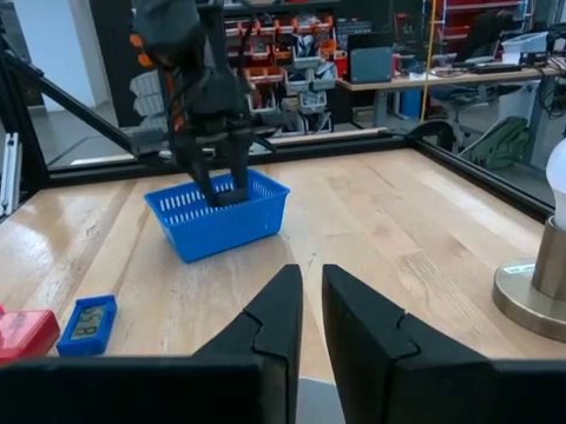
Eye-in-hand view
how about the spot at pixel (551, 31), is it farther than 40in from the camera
yes

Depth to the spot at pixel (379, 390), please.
2.5in

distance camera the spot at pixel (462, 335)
12.1in

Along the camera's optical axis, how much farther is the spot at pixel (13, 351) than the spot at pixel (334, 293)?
7.6in

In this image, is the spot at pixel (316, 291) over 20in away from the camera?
no

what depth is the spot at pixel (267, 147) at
29.5in

